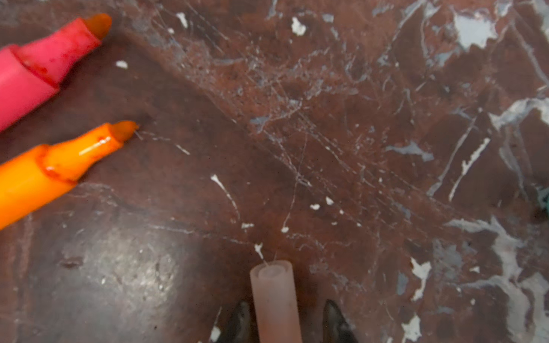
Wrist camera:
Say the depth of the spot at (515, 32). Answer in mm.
109 mm.
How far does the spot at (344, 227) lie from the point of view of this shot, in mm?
103 mm.
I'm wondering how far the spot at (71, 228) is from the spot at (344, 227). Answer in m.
0.099 m.
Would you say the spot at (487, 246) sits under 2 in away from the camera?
Nope.
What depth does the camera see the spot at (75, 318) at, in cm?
9.2 cm.
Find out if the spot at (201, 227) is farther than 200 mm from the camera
Nope.
